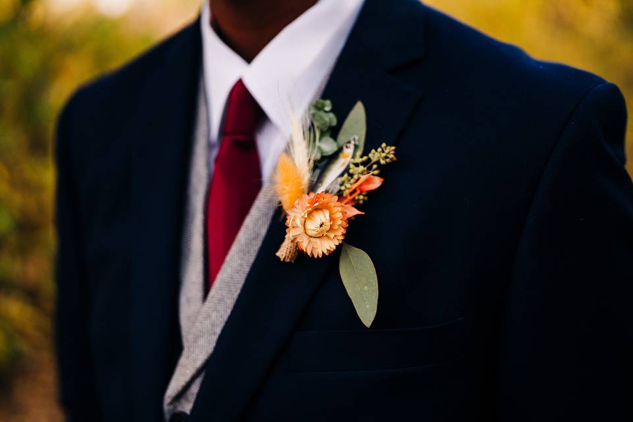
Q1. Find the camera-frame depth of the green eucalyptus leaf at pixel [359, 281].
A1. 47 cm

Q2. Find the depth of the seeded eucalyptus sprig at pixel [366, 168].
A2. 48 cm

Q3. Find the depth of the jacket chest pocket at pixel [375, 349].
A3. 48 cm

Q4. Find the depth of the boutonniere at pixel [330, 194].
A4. 48 cm

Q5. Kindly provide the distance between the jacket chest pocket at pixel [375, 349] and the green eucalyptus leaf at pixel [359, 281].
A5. 4 cm

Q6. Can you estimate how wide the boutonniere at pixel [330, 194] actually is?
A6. 6 cm

